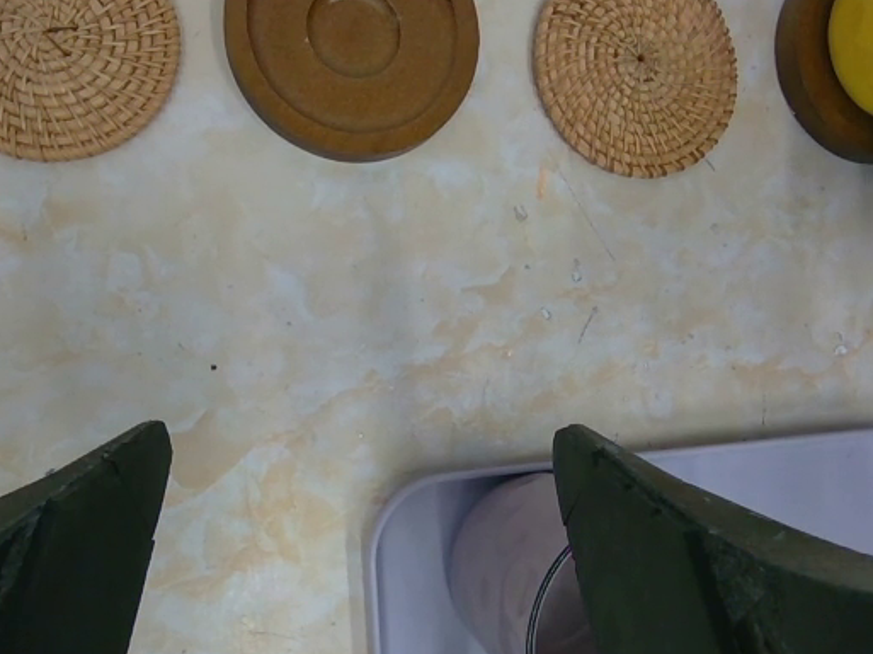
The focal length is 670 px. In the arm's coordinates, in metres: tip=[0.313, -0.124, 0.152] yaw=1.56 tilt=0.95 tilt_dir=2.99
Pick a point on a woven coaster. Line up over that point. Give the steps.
Woven coaster: pixel (633, 53)
Where the gripper would land: (304, 423)
Error right in the picture ≈ 0.153 m
Error up in the picture ≈ 0.171 m
Picture right, in the arm's axes = (cos(yaw), sin(yaw)) = (cos(1.56), sin(1.56)) = (0.011, 1.000)
Picture up, in the arm's axes = (-sin(yaw), cos(yaw)) = (-1.000, 0.011)
Move = error right × picture right + error up × picture up = 0.153 × (0.011, 1.000) + 0.171 × (-1.000, 0.011) = (-0.169, 0.155) m
New position = tip + move = (0.313, -0.124) + (-0.169, 0.155) = (0.144, 0.031) m
Distance to move = √((-0.169)² + 0.155²) = 0.229 m
Lined up before the move (within 0.02 m)? 0.229 ≥ 0.02, so no
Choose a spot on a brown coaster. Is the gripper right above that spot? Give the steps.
Brown coaster: pixel (351, 41)
Where the gripper would land: (304, 423)
Error right in the picture ≈ 0.018 m
Error up in the picture ≈ 0.161 m
Picture right, in the arm's axes = (cos(yaw), sin(yaw)) = (cos(1.56), sin(1.56)) = (0.011, 1.000)
Picture up, in the arm's axes = (-sin(yaw), cos(yaw)) = (-1.000, 0.011)
Move = error right × picture right + error up × picture up = 0.018 × (0.011, 1.000) + 0.161 × (-1.000, 0.011) = (-0.161, 0.020) m
New position = tip + move = (0.313, -0.124) + (-0.161, 0.020) = (0.152, -0.104) m
Distance to move = √((-0.161)² + 0.020²) = 0.162 m
Lined up (within 0.02 m)? 0.162 ≥ 0.02, so no
